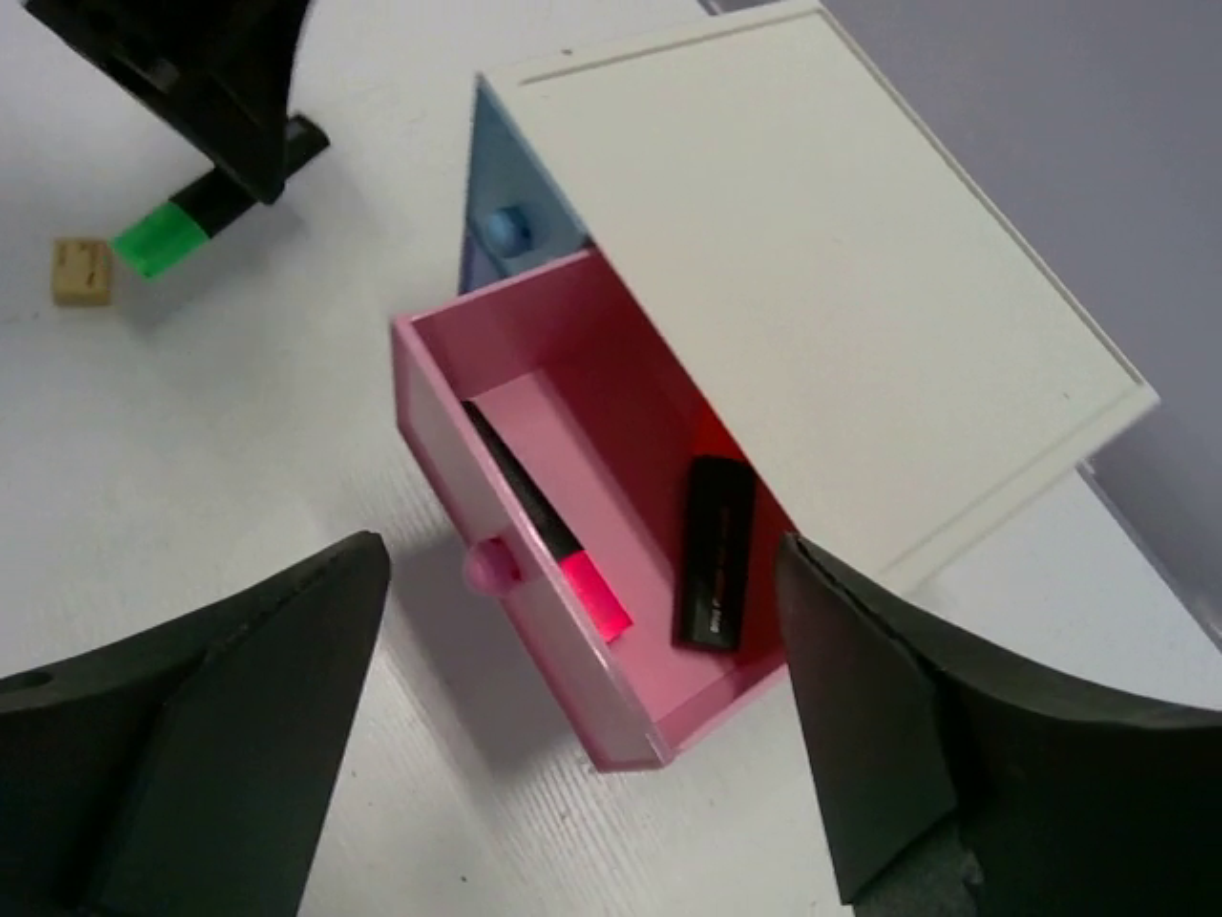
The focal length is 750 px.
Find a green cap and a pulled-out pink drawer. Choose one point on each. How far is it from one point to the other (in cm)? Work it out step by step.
Green cap: pixel (167, 234), depth: about 32.0 cm
Pulled-out pink drawer: pixel (562, 362), depth: about 31.1 cm
Gap across the image: about 18.1 cm
Depth gap = 32.0 - 31.1 = 0.9 cm
Total distance = sqrt(gap across the image^2 + depth gap^2) = sqrt(18.1^2 + 0.9^2) = 18.1 cm
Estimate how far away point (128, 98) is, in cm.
41.3
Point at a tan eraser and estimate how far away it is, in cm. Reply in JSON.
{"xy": [83, 258], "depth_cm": 35.5}
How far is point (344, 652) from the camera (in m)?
0.129
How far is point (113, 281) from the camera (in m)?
0.368
